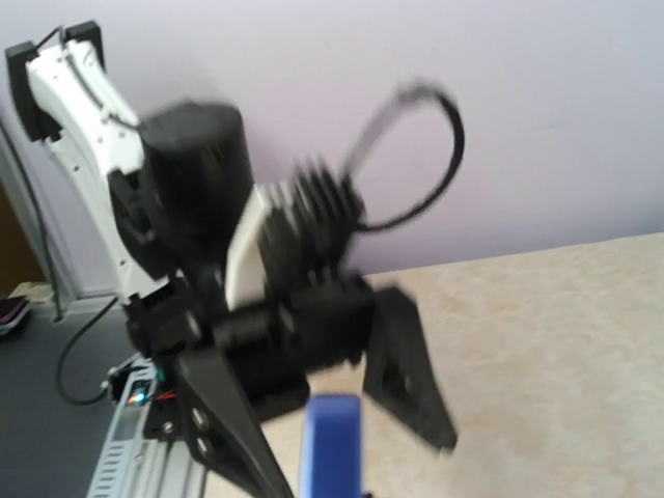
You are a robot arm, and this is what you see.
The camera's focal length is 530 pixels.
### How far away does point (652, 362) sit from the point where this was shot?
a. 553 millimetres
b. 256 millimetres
a.

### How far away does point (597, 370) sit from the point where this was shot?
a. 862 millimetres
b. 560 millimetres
b.

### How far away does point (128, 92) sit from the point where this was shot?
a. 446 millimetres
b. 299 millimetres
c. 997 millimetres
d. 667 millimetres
d.

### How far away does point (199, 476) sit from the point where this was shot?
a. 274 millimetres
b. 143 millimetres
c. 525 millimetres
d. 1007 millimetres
c.

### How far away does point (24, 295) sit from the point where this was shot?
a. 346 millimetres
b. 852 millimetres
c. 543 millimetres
b.

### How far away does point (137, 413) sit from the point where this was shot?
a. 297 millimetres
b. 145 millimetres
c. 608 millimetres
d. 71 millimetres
c.

